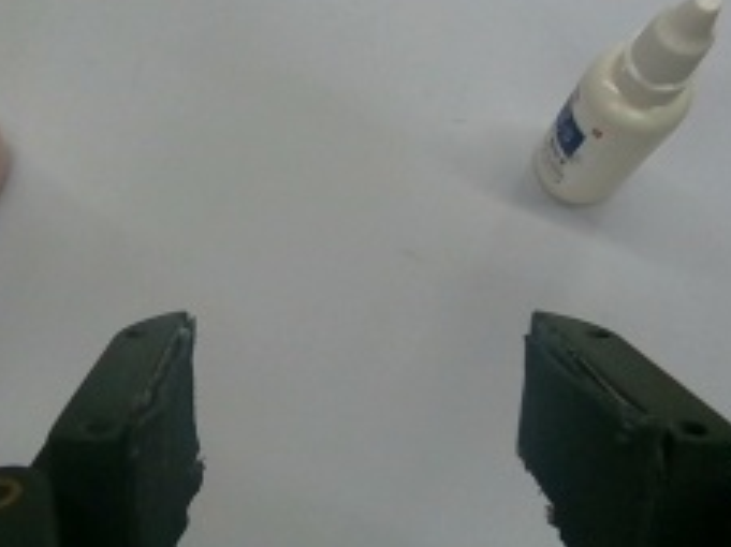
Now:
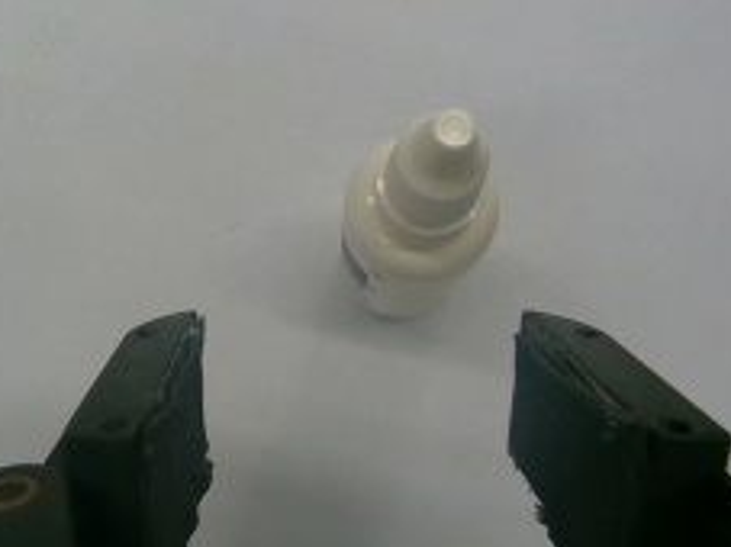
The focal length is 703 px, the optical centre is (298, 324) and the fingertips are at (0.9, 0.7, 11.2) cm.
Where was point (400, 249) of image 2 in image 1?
[627, 107]
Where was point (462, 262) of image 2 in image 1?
[666, 127]
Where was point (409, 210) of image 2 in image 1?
[652, 67]
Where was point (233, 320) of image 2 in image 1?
[442, 193]
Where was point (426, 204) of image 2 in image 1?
[668, 60]
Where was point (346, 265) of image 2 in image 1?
[553, 145]
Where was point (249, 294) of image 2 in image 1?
[462, 174]
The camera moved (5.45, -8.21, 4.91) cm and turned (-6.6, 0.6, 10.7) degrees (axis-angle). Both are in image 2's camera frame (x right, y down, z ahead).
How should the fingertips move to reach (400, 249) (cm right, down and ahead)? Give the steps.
Match in image 1: (627, 107)
Lens distortion: small
Without the rotation = (627, 107) rotated by (6.6, -0.6, -10.7) degrees = (578, -44)
Parallax in y = -44 - 249 = -293 px
Pixels from centre = -44 - 324 = -368 px
Depth = (focal length · move down - pixels from centre · move ahead) / parallax = (703 · (-8.21) - (-368) · 4.91) / (-293) = (-5771.63 - (-1806.88)) / (-293) = -3964.75 / (-293) = 13.5 cm
Right of the camera = (x - centre x) · depth / focal length = (400 - 298) · 13.5 / 703 = 2.0 cm
Down from the camera = (y - centre y) · depth / focal length = (249 - 324) · 13.5 / 703 = -1.4 cm
Offset = (right, down, depth) - fingertips = (2.0, -1.4, 13.5) - (0.9, 0.7, 11.2) = (1.1, -2.1, 2.3) cm
Between the fingers? no
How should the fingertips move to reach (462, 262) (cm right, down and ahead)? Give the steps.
Match in image 1: (666, 127)
Lens distortion: small
Without the rotation = (666, 127) rotated by (6.6, -0.6, -10.7) degrees = (621, -30)
Parallax in y = -30 - 262 = -292 px
Pixels from centre = -30 - 324 = -354 px
Depth = (focal length · move down - pixels from centre · move ahead) / parallax = (703 · (-8.21) - (-354) · 4.91) / (-292) = (-5771.63 - (-1738.14)) / (-292) = -4033.49 / (-292) = 13.8 cm
Right of the camera = (x - centre x) · depth / focal length = (462 - 298) · 13.8 / 703 = 3.2 cm
Down from the camera = (y - centre y) · depth / focal length = (262 - 324) · 13.8 / 703 = -1.2 cm
Offset = (right, down, depth) - fingertips = (3.2, -1.2, 13.8) - (0.9, 0.7, 11.2) = (2.3, -1.9, 2.6) cm
Between the fingers? no
